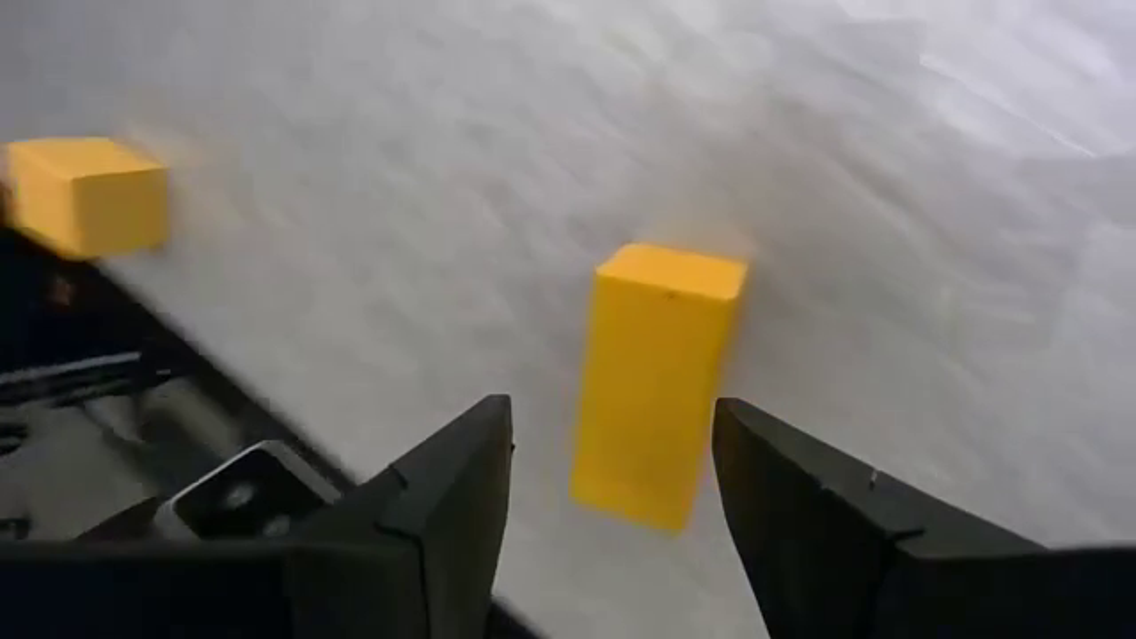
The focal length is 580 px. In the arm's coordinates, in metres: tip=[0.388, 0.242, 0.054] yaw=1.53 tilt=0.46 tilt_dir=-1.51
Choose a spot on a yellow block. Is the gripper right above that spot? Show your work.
Yellow block: pixel (668, 291)
Spot straight below the gripper: (643, 387)
Gap right in the image ≈ 0.004 m
Gap up in the image ≈ 0.021 m
Image right, in the arm's axes = (cos(yaw), sin(yaw)) = (cos(1.53), sin(1.53)) = (0.041, 0.999)
Image up, in the arm's axes = (-sin(yaw), cos(yaw)) = (-0.999, 0.041)
Move = gap right × image right + gap up × image up = 0.004 × (0.041, 0.999) + 0.021 × (-0.999, 0.041) = (-0.021, 0.005) m
New position = tip + move = (0.388, 0.242) + (-0.021, 0.005) = (0.367, 0.247) m
Length of the move = √((-0.021)² + 0.005²) = 0.022 m
Lined up (within 0.02 m)? 0.022 ≥ 0.02, so no
